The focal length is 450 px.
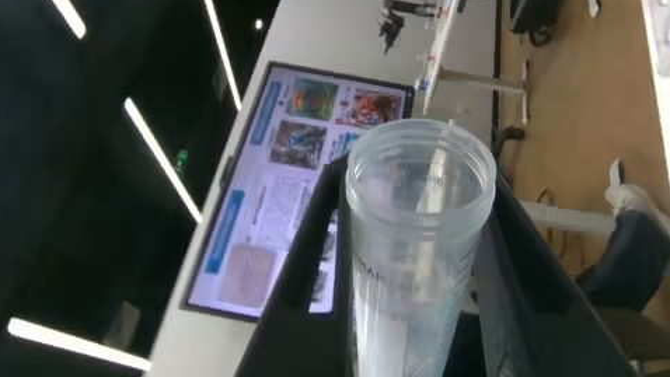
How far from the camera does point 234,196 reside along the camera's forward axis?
3.084 meters

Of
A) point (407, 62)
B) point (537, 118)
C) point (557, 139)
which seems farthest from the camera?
point (407, 62)

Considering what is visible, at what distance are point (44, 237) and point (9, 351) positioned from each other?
942mm

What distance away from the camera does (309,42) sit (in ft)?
12.967

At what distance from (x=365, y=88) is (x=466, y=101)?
3.262 ft

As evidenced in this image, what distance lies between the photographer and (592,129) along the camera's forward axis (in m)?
1.998

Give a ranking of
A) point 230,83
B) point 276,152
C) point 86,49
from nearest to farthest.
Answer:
point 276,152, point 86,49, point 230,83

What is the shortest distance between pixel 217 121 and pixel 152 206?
1555mm

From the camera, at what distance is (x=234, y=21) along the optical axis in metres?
6.212

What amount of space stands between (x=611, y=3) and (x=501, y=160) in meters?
1.565

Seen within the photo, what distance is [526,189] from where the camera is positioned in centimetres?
276.0

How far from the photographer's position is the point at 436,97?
12.688 feet

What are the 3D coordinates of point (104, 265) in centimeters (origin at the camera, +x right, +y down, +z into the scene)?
(-231.3, 77.8, 473.7)

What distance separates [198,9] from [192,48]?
1.512ft

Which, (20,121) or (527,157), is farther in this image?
(20,121)

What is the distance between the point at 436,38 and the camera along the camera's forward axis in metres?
2.741

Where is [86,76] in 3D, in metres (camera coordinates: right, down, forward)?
(-2.195, -0.995, 4.179)

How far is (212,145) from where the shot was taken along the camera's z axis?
243.95 inches

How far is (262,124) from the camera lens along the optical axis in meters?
3.356

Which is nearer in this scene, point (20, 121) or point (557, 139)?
point (557, 139)

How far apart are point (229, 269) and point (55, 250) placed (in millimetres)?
2227

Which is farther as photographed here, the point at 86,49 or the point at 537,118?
the point at 86,49

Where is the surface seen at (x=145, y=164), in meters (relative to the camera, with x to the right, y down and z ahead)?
(-2.037, -0.257, 5.054)
